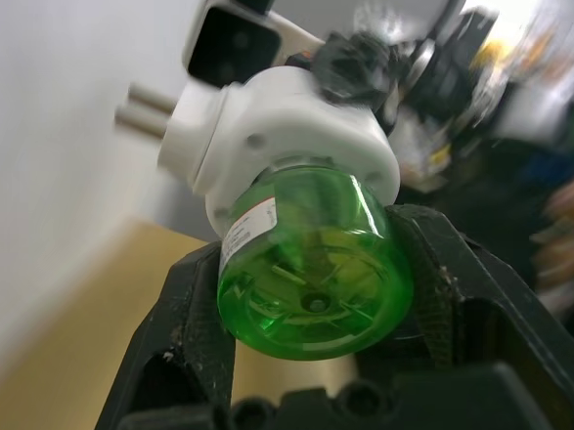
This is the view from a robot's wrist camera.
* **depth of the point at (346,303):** 87 mm.
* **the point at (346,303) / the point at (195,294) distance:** 33 mm.
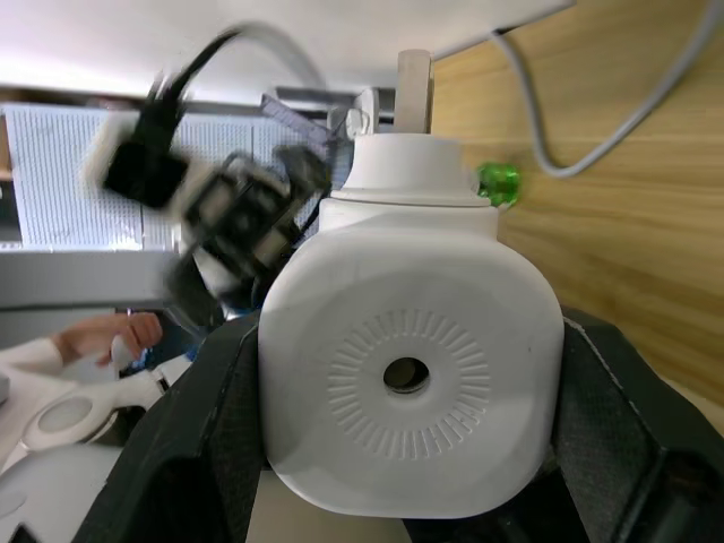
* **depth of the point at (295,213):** 242 mm.
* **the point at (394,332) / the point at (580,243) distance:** 303 mm.
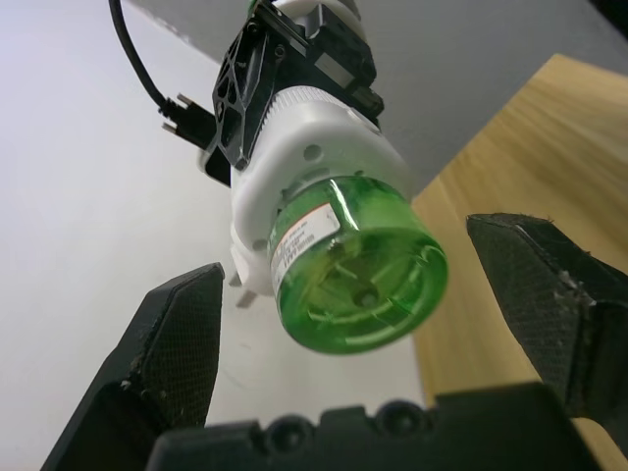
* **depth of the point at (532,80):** 474 mm.
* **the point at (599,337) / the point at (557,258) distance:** 15 mm.
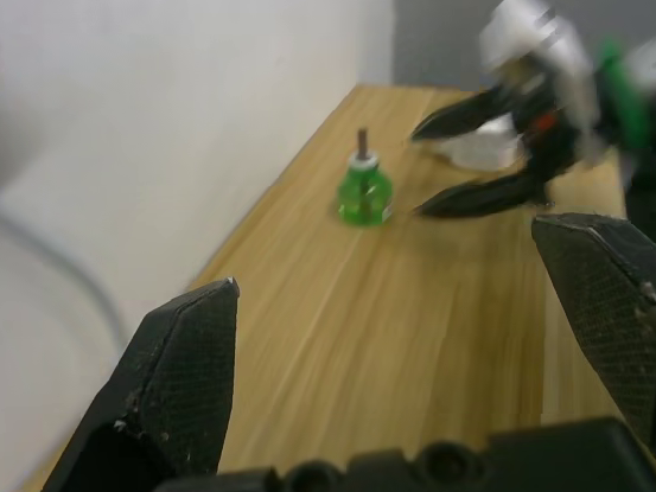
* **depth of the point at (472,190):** 331 mm.
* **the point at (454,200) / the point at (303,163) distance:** 165 mm.
